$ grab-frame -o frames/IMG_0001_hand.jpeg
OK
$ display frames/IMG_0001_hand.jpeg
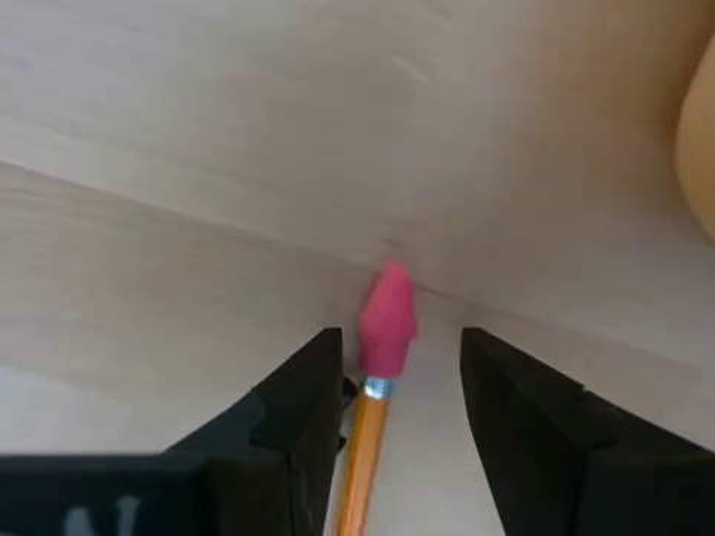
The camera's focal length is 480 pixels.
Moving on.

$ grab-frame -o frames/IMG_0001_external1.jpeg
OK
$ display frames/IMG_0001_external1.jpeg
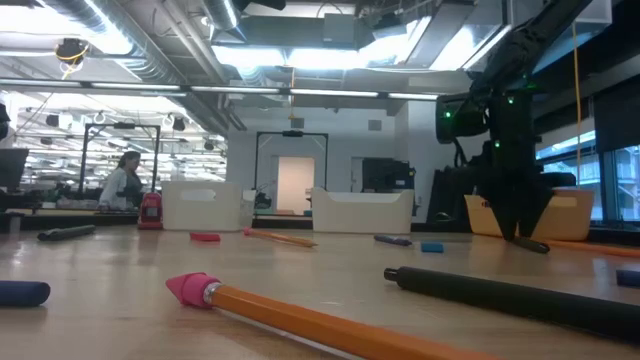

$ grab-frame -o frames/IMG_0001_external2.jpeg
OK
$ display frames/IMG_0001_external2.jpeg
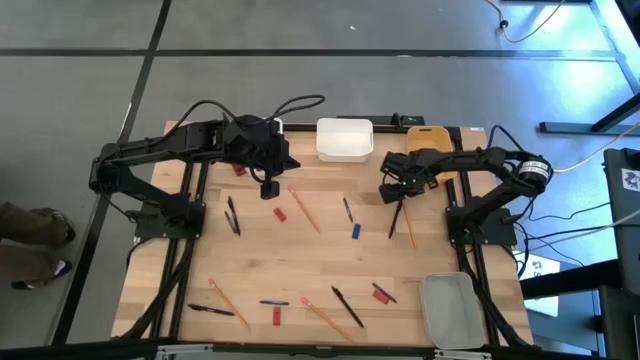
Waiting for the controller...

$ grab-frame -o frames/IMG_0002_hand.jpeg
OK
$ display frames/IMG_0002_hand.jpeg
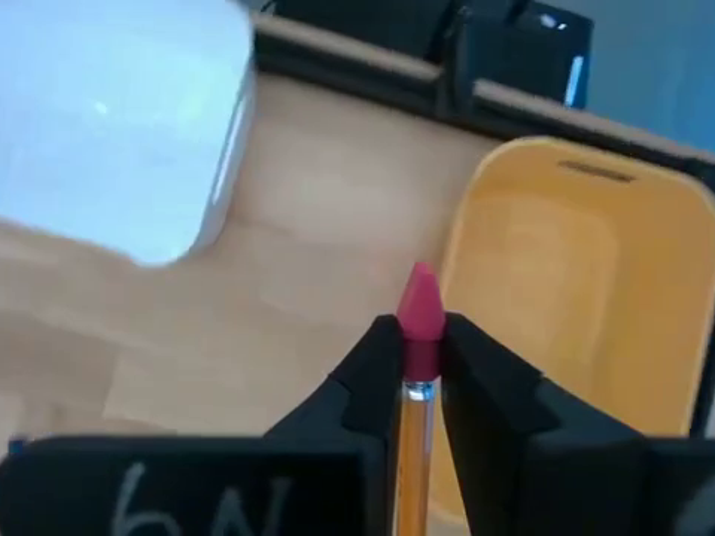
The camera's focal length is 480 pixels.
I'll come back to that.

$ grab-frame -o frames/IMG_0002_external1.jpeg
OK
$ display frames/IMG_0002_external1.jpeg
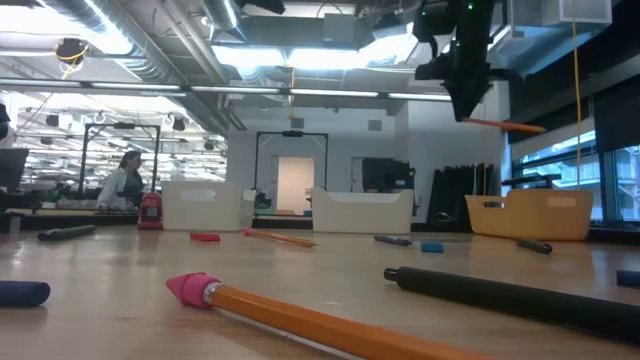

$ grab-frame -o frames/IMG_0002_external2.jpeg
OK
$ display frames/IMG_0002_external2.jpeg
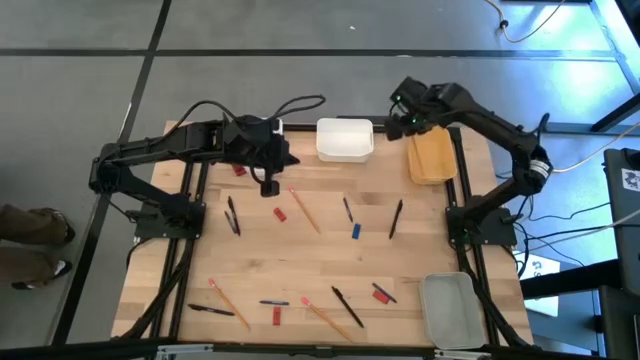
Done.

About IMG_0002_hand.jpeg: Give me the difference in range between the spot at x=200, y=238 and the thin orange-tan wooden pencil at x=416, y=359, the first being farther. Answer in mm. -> 142 mm.
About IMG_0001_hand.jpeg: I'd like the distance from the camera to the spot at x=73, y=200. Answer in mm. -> 101 mm.
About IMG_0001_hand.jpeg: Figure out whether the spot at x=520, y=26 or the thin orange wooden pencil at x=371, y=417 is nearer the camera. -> The spot at x=520, y=26.
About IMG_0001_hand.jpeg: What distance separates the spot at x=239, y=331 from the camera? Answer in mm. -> 111 mm.
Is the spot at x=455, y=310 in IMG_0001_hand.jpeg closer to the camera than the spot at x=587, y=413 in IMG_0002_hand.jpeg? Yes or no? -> No.
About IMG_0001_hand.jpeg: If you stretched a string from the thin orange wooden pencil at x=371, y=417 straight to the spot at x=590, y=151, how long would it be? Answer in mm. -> 76 mm.
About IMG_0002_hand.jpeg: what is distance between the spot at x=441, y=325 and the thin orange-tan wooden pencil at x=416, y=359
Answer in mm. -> 9 mm.
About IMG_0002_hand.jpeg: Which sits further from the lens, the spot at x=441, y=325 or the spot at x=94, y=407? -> The spot at x=94, y=407.
